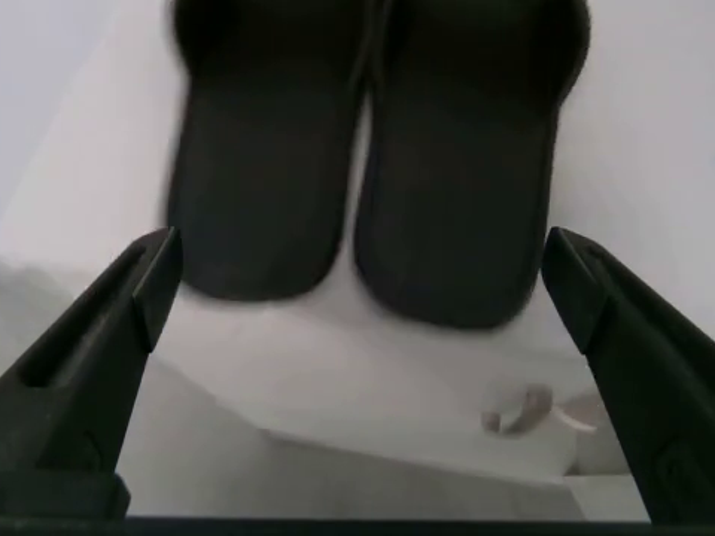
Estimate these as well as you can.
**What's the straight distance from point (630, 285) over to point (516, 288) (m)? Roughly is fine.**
About 0.09m

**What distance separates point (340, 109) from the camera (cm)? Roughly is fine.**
About 21cm

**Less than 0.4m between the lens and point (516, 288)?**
Yes

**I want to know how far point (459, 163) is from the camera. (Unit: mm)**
About 197mm

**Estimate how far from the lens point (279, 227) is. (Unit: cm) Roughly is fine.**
About 19cm

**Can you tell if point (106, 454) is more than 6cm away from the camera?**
Yes

